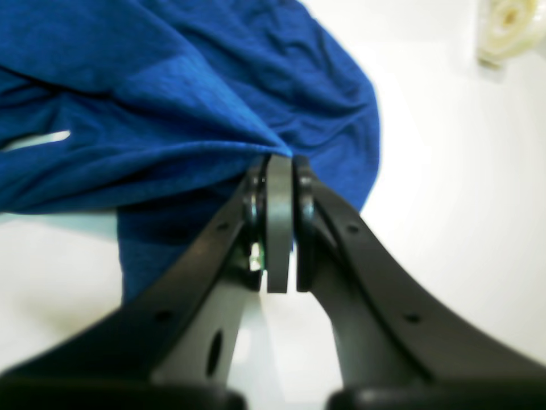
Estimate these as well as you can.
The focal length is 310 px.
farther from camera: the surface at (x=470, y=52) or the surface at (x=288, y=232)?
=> the surface at (x=470, y=52)
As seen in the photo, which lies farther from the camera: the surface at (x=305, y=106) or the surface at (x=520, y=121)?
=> the surface at (x=520, y=121)
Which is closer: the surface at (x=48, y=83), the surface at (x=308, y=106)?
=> the surface at (x=48, y=83)
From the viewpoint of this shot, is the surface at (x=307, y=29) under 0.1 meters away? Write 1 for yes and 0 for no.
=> 0
